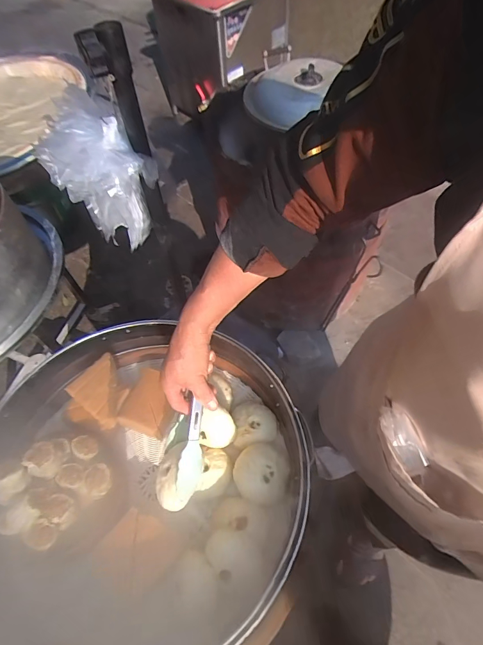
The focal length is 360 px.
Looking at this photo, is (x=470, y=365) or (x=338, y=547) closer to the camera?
(x=470, y=365)

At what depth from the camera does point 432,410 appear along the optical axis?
0.34 metres

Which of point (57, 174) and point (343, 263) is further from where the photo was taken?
point (343, 263)

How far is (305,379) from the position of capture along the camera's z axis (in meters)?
1.31

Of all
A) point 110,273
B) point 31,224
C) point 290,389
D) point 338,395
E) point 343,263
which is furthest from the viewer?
point 110,273

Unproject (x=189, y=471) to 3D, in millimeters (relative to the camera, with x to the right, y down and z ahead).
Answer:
(-74, 214, 518)

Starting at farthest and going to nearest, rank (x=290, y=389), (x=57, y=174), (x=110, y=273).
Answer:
1. (x=110, y=273)
2. (x=290, y=389)
3. (x=57, y=174)

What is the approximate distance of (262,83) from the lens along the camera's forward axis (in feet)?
2.88

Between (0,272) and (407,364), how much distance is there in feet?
2.42

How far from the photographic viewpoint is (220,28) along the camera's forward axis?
1.45m

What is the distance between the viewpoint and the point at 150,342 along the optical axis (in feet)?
2.38

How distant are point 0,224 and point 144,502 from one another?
23.30 inches

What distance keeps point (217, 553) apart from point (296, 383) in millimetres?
822

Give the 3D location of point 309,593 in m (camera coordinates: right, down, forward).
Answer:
(0.169, 0.675, 0.900)

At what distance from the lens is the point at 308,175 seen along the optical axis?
319 mm

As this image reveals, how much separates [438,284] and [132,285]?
5.098ft

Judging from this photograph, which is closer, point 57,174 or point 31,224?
point 57,174

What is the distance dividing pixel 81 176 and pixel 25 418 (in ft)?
1.37

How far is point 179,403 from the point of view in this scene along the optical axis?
53.1 centimetres

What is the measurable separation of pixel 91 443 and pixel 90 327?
3.107 ft

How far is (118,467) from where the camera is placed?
2.079 ft

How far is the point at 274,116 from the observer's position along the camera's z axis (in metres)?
0.84

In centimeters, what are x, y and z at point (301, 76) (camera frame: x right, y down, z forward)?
(14.4, -59.0, 86.6)
